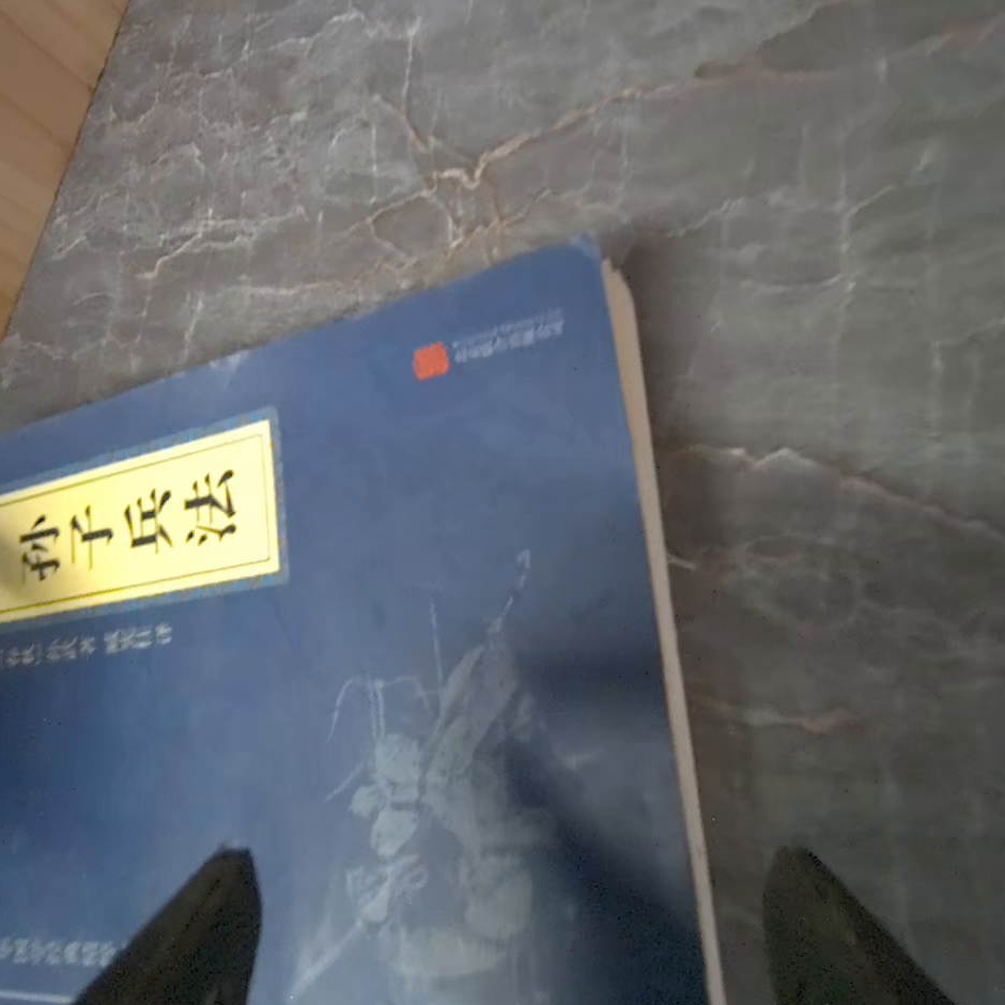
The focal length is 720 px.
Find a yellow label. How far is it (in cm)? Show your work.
Location: (158, 523)
Opposite edges: (120, 461), (144, 598)
Size in the image = √((144 - 120)² + (598 - 461)²) = 139 px
Physical size ≈ 3.1 cm
Distance = focal length · physical size / size in the image = 720 · 3.1 / 139 = 16.1 cm
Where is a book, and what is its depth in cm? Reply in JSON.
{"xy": [315, 625], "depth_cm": 14.1}
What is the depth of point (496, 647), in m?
0.126
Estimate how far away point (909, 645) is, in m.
0.116
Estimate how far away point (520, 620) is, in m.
0.125
